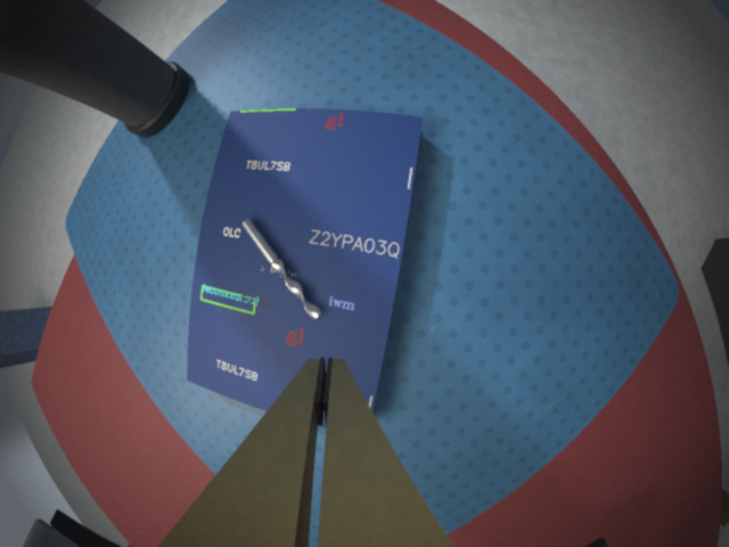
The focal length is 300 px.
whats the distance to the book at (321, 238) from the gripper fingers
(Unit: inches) 3.9 in
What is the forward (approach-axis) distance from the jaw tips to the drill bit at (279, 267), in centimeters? 8.8 cm
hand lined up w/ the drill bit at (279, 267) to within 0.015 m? nope
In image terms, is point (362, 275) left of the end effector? nope
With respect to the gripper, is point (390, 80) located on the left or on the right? right
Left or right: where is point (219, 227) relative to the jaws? left
